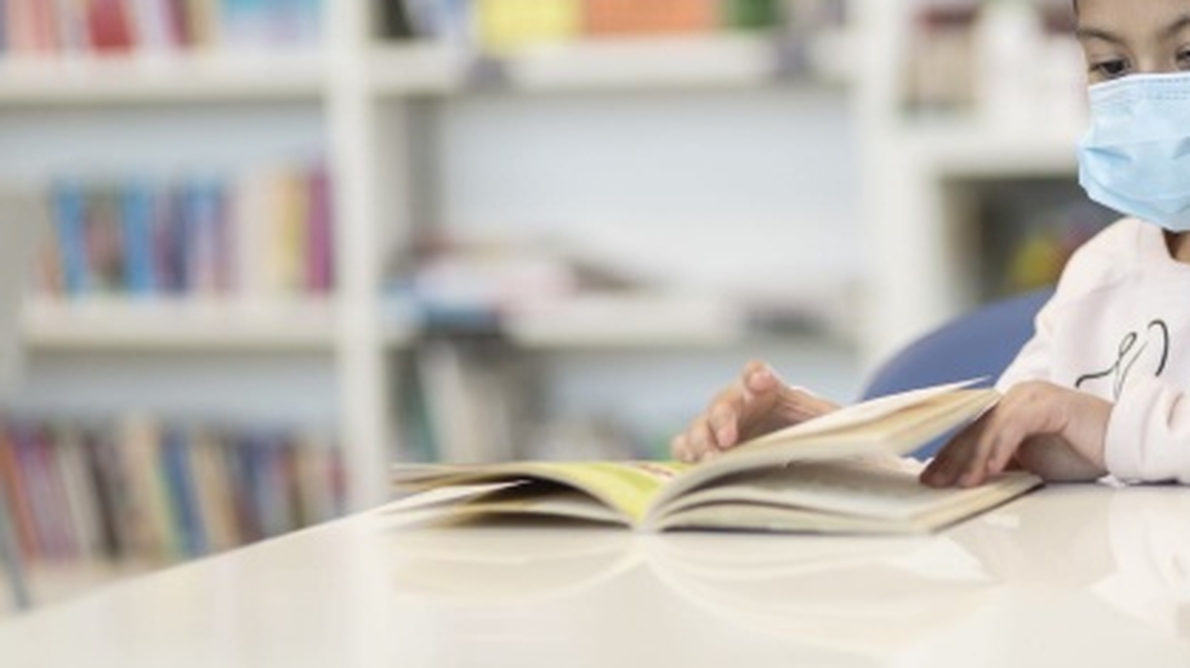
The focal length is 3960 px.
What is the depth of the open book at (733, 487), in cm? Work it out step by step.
Opposite edges: (407, 487), (998, 397)
Real size ≈ 32.1 cm
Size in pixels = √((998 - 407)² + (487 - 397)²) = 598 px
Distance = focal length · real size / size in pixels = 3960 · 32.1 / 598 = 212.6 cm
